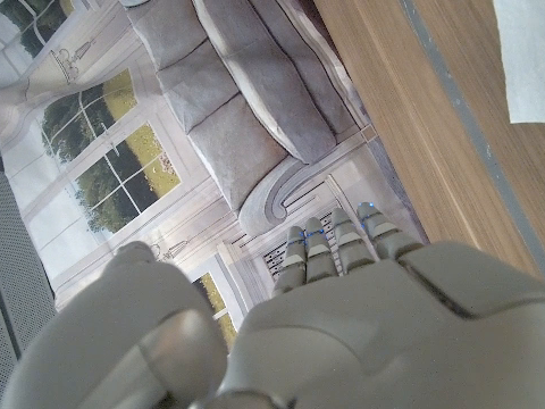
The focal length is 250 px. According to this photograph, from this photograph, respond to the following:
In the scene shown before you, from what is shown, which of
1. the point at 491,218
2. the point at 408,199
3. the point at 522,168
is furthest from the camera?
the point at 408,199

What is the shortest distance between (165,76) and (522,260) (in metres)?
0.694

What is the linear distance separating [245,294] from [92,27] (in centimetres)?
74.2

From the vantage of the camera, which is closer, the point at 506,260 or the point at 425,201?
the point at 506,260

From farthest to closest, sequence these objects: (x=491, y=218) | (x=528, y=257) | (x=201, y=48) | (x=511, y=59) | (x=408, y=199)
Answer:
1. (x=201, y=48)
2. (x=408, y=199)
3. (x=491, y=218)
4. (x=528, y=257)
5. (x=511, y=59)

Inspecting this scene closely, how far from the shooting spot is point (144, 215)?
0.592 meters

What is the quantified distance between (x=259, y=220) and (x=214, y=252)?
0.393ft

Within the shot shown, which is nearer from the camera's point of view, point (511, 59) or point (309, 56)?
point (511, 59)

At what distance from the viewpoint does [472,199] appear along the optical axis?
10.76 inches

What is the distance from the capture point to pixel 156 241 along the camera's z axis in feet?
1.926

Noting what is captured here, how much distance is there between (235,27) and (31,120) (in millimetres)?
561

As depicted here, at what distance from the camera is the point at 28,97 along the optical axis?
680 mm

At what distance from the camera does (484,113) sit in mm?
207

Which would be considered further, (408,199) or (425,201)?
(408,199)

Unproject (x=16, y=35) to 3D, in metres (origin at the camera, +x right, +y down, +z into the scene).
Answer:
(-0.711, -0.430, 0.742)

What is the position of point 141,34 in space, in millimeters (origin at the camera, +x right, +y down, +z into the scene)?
(-326, -389, 655)

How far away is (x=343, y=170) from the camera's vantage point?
1.662 ft

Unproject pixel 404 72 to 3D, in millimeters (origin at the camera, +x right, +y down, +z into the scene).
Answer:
(158, -144, 300)

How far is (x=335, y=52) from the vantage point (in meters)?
0.519

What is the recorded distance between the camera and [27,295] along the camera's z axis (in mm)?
1097

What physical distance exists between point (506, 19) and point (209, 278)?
547 mm

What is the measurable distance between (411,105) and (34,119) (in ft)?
2.790

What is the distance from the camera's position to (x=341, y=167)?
508 millimetres
